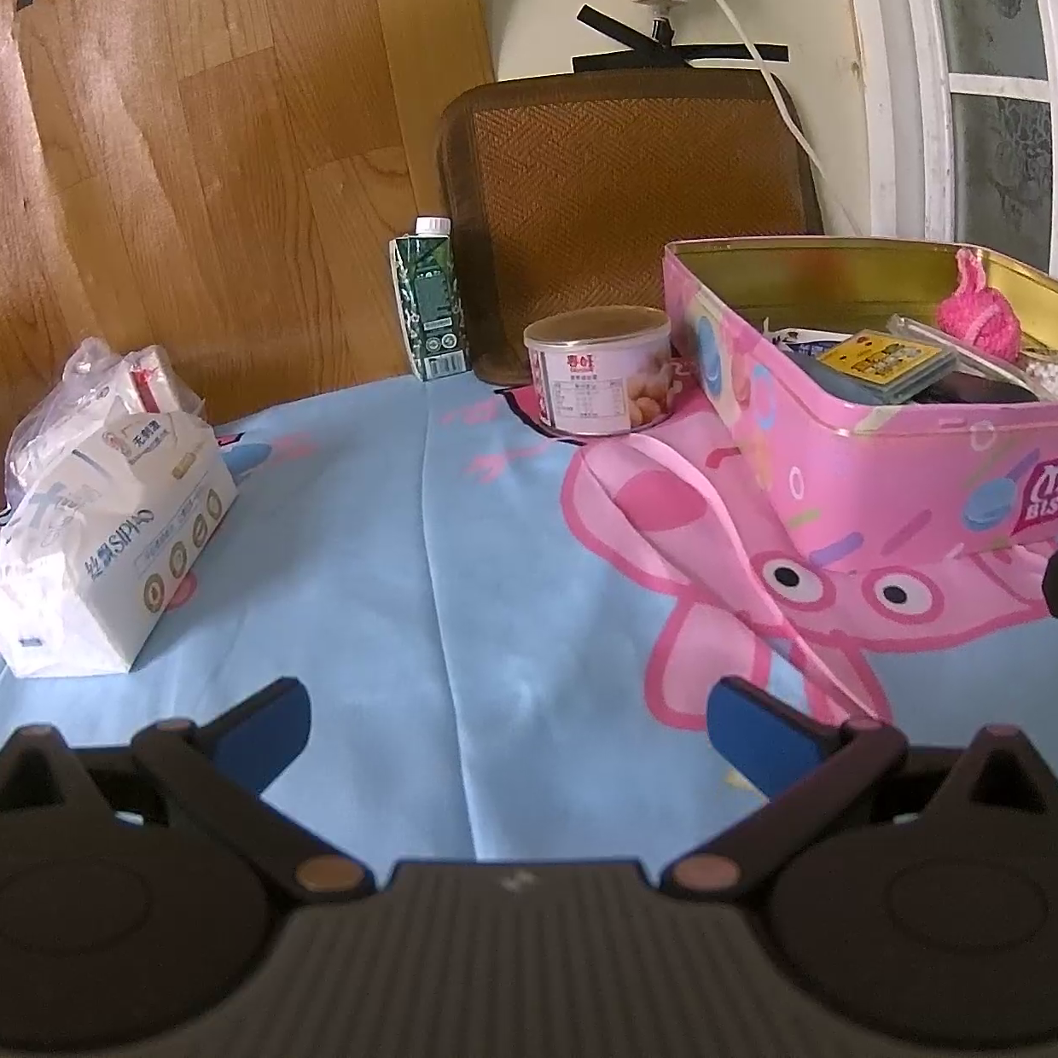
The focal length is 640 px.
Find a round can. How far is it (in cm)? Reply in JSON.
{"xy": [598, 363], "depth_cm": 32.3}
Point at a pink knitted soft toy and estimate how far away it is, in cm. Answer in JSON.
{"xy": [978, 312], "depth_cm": 30.0}
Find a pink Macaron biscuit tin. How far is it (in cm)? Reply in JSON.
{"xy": [911, 482], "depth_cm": 19.9}
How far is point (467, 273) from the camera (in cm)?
51.8
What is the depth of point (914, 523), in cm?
20.9
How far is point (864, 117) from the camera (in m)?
0.507
